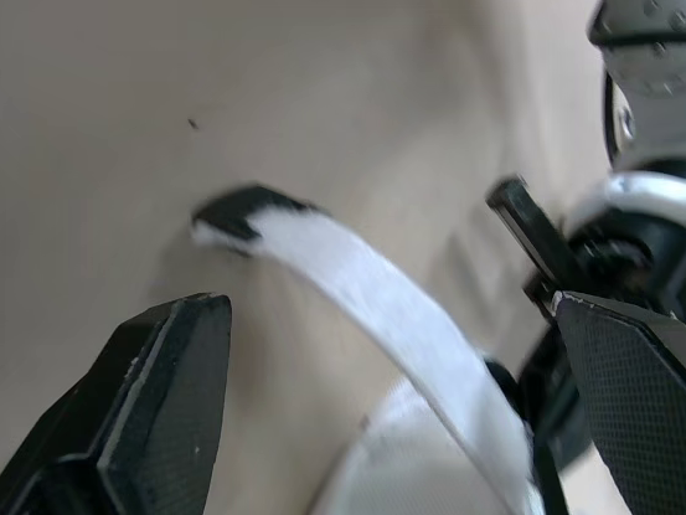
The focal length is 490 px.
Assess if the spot at pixel (579, 318) is at a larger distance from the camera than the spot at pixel (666, 98).

No.

Estimate how far the spot at pixel (366, 75) lies from the spot at pixel (666, 98) in the physical scene. Answer in a sentence.

Measured point to point, the spot at pixel (666, 98) and the spot at pixel (366, 75) are 14.3 cm apart.

Can you see whether the spot at pixel (210, 252) or the spot at pixel (511, 215) is farther from the camera? Answer in a sentence.

Comparing the spot at pixel (511, 215) and the spot at pixel (210, 252), the more distant object is the spot at pixel (511, 215).

